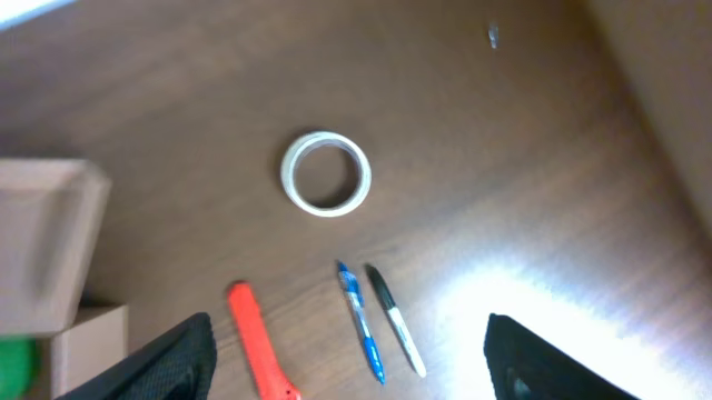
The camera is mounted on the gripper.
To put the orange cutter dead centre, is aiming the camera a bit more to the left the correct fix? yes
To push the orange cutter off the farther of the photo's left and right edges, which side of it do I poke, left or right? left
